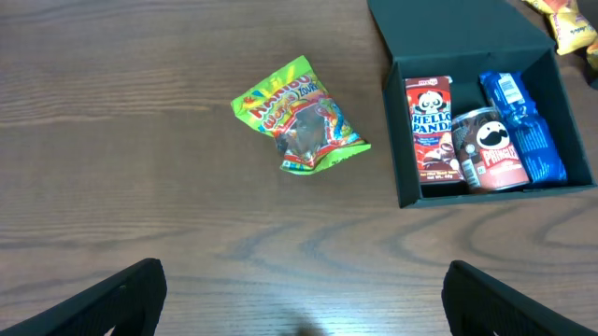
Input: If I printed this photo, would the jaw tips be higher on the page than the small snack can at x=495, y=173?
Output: No.
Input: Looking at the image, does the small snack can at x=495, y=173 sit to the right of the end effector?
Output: Yes.
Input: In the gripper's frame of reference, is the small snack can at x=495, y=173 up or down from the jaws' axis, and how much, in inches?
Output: Move the gripper 3.5 in down.
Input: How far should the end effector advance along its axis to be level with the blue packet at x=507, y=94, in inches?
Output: I'd say 13.0 in.
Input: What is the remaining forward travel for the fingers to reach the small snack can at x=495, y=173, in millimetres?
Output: 244 mm forward.
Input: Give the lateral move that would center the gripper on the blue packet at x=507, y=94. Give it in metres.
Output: 0.274 m to the right, approximately.
